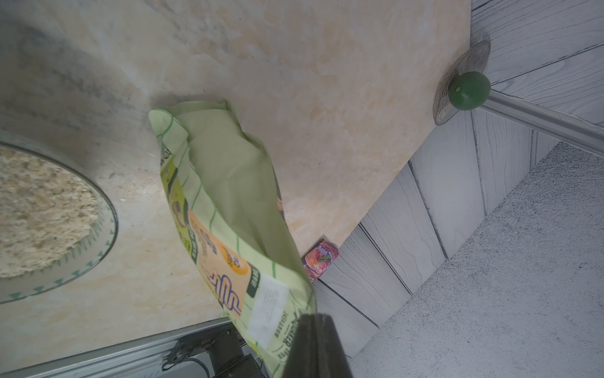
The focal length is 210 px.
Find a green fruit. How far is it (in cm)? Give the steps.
Location: (470, 87)
Edge pixels: (459, 76), (479, 105)
Size in the image = sqrt((479 - 459)^2 + (105 - 76)^2) = 35 px
Physical size: about 6.7 cm
Distance = focal length * physical size / size in the image = 210 * 6.7 / 35 = 40.2 cm
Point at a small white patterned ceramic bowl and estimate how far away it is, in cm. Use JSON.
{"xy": [61, 272], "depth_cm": 16.2}
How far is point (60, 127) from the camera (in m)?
0.153
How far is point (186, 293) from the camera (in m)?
0.340
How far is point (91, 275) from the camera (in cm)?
23.1
